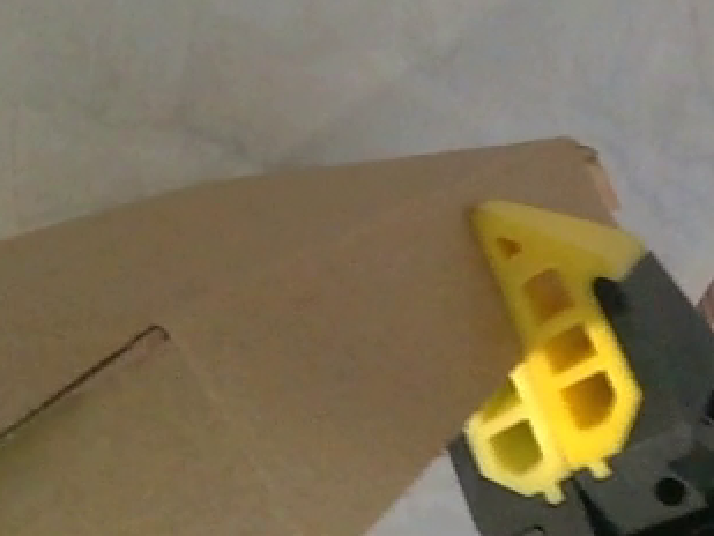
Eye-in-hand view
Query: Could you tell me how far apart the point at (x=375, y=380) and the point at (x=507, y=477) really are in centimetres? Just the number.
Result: 5.7
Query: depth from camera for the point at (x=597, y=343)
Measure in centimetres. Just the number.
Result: 17.6
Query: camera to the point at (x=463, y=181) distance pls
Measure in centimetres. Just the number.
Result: 20.4
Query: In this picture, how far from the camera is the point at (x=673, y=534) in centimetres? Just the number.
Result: 17.0
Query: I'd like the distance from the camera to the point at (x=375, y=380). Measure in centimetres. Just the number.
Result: 14.1
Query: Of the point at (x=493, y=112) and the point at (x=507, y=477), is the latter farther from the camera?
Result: No
